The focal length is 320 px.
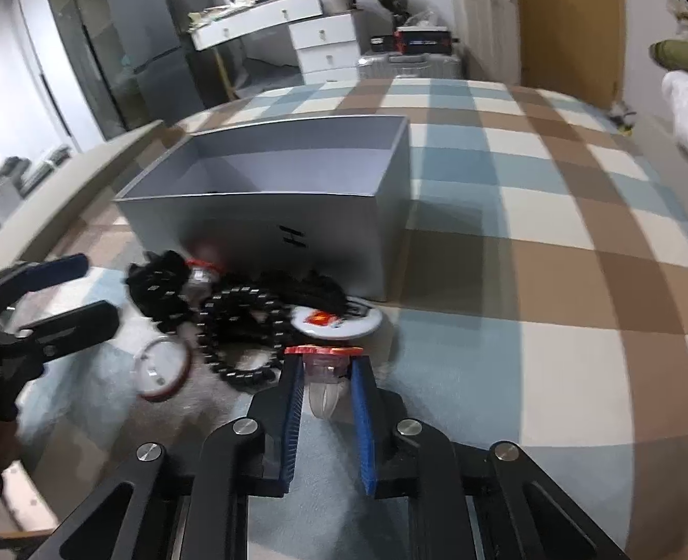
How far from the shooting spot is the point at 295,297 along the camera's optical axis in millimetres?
149

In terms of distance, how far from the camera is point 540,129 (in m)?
0.291

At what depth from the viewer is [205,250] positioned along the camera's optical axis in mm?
180

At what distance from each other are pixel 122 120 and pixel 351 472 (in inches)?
115.27

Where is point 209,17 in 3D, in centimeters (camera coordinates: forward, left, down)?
(127.2, 75.5, -152.9)

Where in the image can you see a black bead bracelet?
[241, 336]

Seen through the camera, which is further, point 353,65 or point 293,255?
point 353,65

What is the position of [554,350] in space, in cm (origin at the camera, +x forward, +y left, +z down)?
(12.9, -10.3, 3.4)

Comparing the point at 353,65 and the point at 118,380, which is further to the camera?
the point at 353,65

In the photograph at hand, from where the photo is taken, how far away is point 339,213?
0.430ft

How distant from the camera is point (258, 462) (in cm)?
6.7

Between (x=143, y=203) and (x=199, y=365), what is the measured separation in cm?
10.4

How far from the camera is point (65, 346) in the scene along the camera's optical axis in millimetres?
92

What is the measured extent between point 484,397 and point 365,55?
5.165 feet

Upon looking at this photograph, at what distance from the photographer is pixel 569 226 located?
182 mm

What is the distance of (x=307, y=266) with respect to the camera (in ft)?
0.531

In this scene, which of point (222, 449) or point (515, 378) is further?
point (515, 378)

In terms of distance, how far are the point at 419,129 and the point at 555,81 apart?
204.7 centimetres
